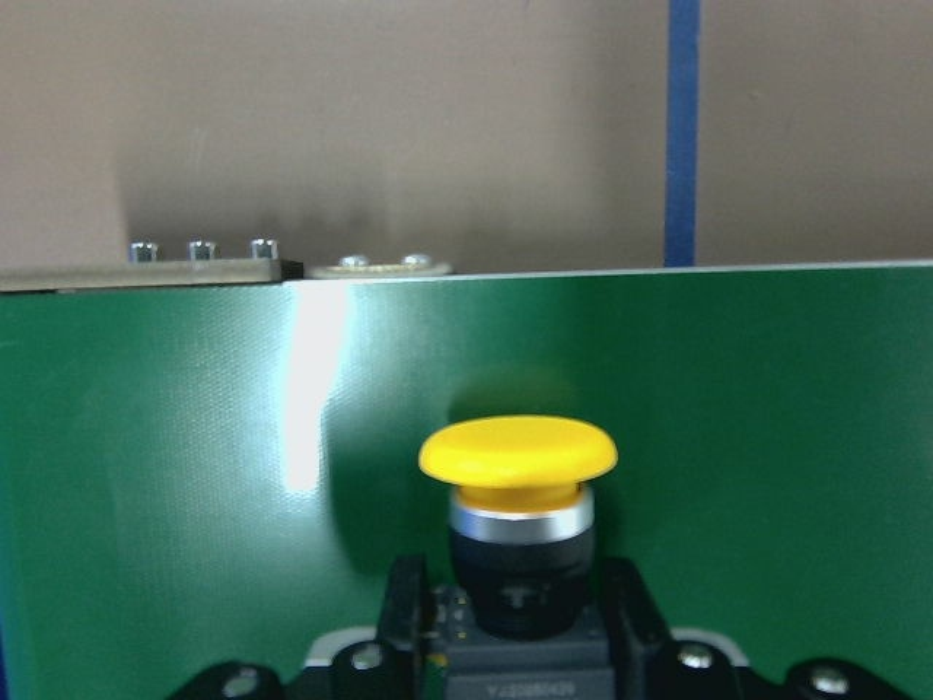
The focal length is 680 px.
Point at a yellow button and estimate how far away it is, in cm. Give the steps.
Position in the image: (519, 454)
Opposite edges: (420, 463), (614, 463)
Apparent span = 614 - 420 = 194 px
Actual span ≈ 4.0 cm
Distance from the camera = focal length × actual span / apparent span = 680 × 4.0 / 194 = 14.0 cm
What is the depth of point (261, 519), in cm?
16.5
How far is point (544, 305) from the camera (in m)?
0.16
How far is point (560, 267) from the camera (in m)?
0.22
